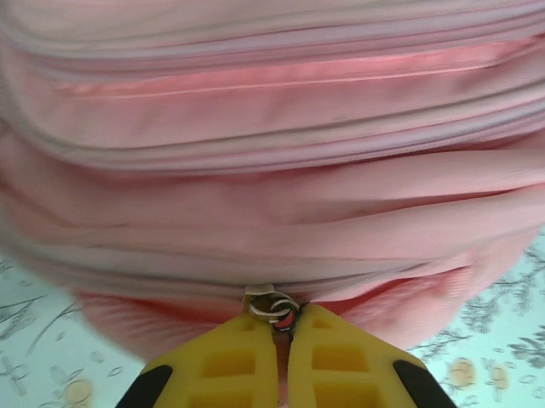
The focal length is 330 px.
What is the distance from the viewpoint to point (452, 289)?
0.138 m

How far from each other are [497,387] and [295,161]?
0.204m

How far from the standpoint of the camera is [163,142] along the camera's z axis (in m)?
0.133

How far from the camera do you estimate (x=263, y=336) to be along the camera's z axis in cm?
7.4

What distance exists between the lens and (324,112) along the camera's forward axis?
0.468 feet

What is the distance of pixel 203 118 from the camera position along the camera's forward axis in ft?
0.451

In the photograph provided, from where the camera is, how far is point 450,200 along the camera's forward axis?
14.3cm

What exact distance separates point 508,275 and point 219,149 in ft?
0.716

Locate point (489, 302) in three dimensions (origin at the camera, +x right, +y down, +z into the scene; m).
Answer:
(0.144, 0.066, 0.221)

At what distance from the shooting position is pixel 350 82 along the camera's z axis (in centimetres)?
14.8

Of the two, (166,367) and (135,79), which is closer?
(166,367)

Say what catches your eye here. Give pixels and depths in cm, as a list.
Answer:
- backpack [272, 170]: 13.9 cm

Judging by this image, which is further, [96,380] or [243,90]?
[96,380]

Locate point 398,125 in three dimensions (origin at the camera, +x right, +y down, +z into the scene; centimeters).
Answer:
(5.4, -3.5, 14.5)

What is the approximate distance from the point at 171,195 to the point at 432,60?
133mm

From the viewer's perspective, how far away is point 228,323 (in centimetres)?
8.0

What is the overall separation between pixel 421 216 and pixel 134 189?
0.116 metres

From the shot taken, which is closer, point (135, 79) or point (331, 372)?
point (331, 372)
